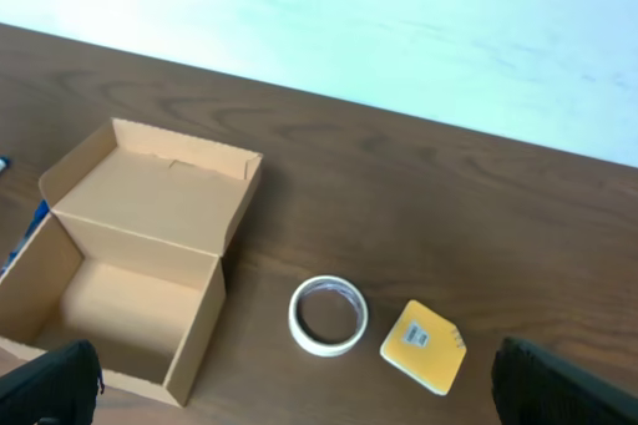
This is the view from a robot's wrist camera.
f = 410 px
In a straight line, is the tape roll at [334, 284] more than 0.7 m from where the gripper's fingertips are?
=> no
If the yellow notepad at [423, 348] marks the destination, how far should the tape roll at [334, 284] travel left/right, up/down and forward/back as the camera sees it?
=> right 0.096 m, then down 0.066 m, then back 0.036 m
